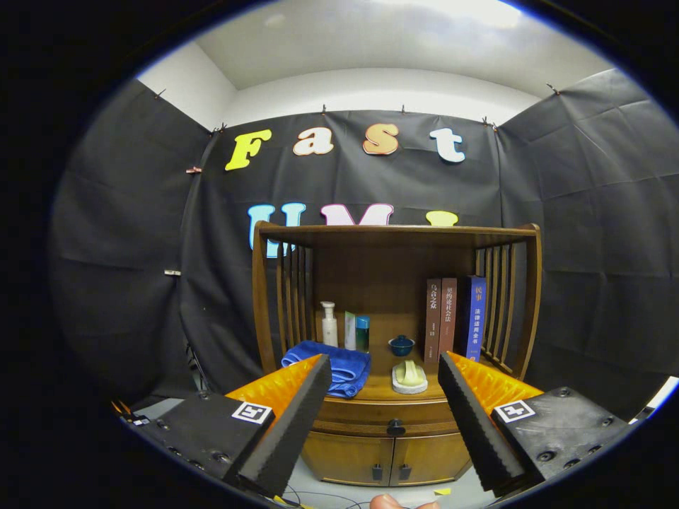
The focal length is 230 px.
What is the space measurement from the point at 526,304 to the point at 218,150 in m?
1.840

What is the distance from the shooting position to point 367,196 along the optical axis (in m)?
1.142

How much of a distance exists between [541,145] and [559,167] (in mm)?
205

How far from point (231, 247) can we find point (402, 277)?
0.935 m

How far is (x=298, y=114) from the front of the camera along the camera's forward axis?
1282 millimetres

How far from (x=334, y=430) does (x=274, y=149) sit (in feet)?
4.911

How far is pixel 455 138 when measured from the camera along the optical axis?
3.612 feet

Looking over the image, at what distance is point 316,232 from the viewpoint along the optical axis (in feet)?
1.432

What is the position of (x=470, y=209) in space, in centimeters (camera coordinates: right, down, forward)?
(66.8, -28.0, 104.5)

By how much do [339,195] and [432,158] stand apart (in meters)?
0.564

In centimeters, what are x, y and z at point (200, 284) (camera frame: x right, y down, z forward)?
(-83.0, 18.4, 117.6)

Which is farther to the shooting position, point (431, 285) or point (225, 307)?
point (225, 307)

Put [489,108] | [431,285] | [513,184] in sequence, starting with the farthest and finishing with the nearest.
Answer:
1. [489,108]
2. [513,184]
3. [431,285]

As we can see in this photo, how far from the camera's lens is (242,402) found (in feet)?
0.230

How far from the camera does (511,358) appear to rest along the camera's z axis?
0.807 meters

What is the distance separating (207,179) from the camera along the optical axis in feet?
4.146

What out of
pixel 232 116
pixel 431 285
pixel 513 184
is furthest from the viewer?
pixel 232 116

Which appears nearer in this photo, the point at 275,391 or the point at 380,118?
the point at 275,391

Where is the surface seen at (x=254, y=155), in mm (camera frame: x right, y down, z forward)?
(-558, -694, 1247)

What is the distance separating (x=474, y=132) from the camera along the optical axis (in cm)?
109.3

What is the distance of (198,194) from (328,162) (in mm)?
871

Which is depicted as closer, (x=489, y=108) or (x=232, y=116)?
(x=489, y=108)

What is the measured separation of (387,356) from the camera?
59.5cm
